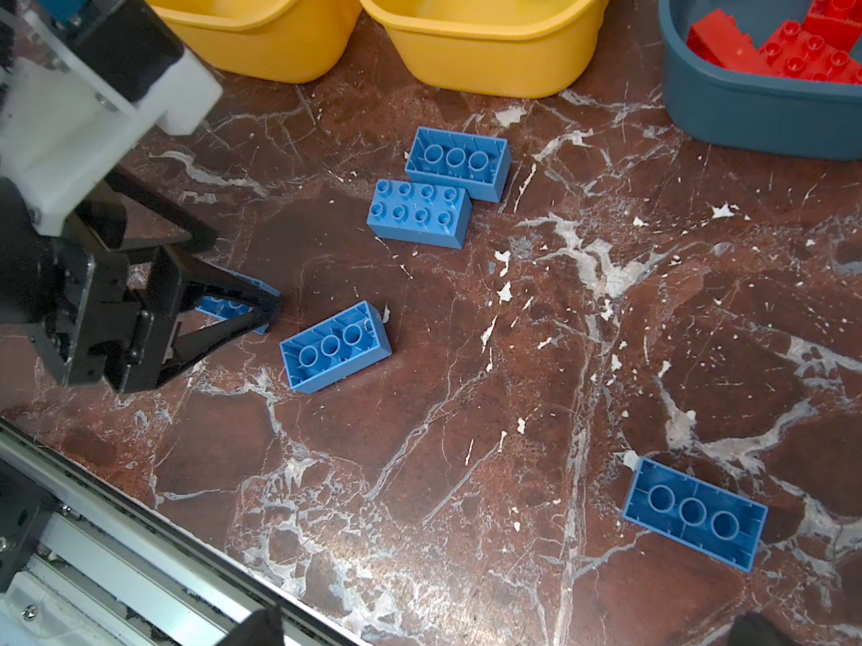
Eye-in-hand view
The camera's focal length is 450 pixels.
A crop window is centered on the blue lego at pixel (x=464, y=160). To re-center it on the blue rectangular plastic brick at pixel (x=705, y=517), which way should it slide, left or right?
Right.
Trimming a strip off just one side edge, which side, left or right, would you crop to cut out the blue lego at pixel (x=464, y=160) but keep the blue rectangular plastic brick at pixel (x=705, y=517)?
Left.
